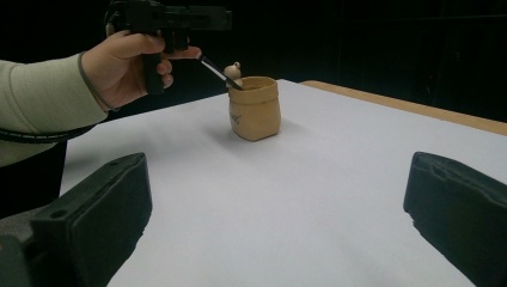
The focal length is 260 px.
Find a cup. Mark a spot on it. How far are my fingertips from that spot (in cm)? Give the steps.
Where the fingertips would meet: at (273, 163), depth ≈ 11.2 cm
Cup: at (254, 104), depth ≈ 35.6 cm
Ahead = object depth - fingertip depth = 35.6 - 11.2 = 24.4 cm
Right of the fingertips ≈ -0.7 cm
Down from the fingertips ≈ -6.3 cm
Total distance = √(ahead² + right² + down²) = √(24.4² + (-0.7)² + (-6.3)²) = 25.2 cm
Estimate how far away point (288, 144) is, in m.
0.365
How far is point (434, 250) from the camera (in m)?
0.192
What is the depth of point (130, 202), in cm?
7.4
